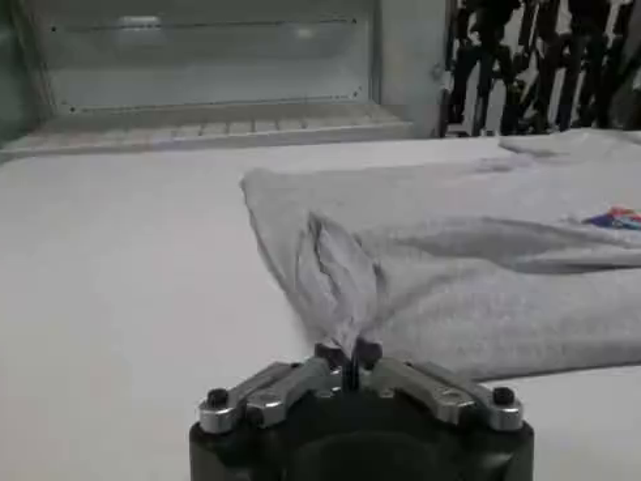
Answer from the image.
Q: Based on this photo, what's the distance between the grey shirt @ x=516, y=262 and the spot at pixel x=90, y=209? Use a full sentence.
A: Measured point to point, the grey shirt @ x=516, y=262 and the spot at pixel x=90, y=209 are 38.3 centimeters apart.
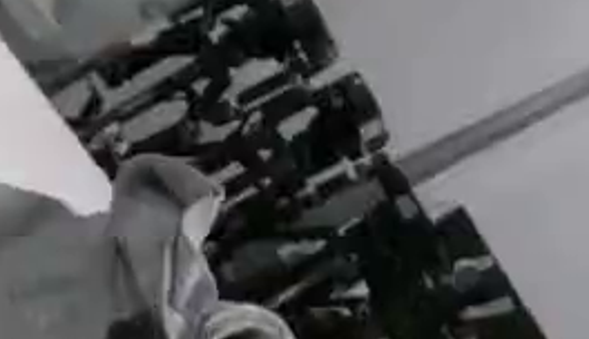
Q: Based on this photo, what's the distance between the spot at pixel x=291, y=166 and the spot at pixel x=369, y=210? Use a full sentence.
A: Measured point to point, the spot at pixel x=291, y=166 and the spot at pixel x=369, y=210 are 28.1 centimeters apart.
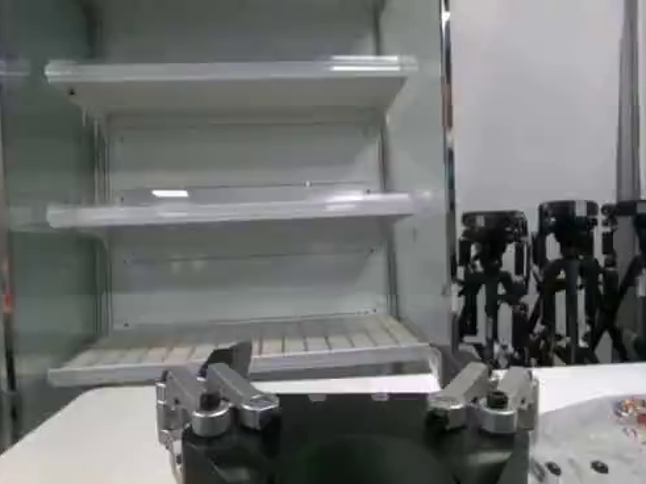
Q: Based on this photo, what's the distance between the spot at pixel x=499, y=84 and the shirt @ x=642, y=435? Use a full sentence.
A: Measured point to point, the spot at pixel x=499, y=84 and the shirt @ x=642, y=435 are 156.1 centimeters apart.
